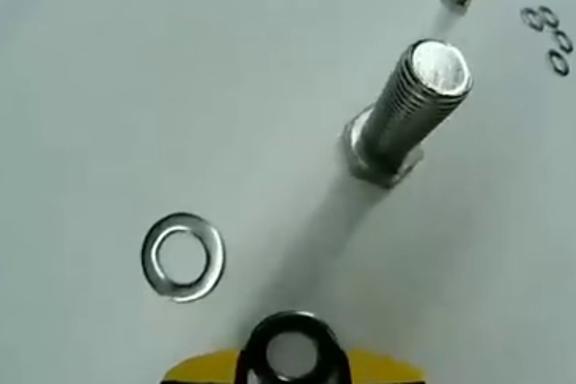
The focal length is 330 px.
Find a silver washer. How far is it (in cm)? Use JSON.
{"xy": [194, 225], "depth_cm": 13.7}
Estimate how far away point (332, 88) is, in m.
0.146
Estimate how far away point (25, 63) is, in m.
0.154
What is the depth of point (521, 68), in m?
0.148
